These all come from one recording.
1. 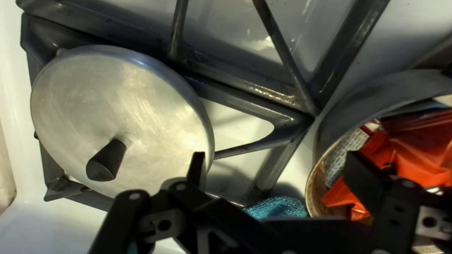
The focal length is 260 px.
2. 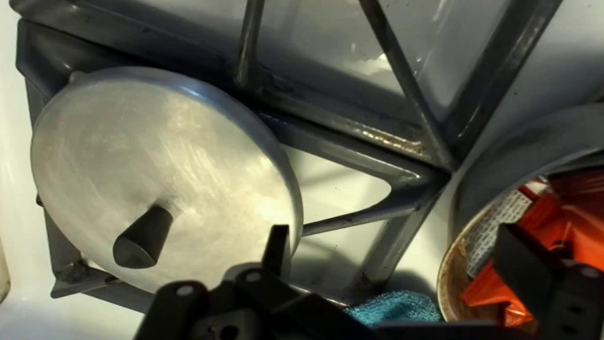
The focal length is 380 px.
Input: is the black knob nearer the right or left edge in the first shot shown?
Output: left
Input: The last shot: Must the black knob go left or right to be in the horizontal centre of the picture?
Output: right
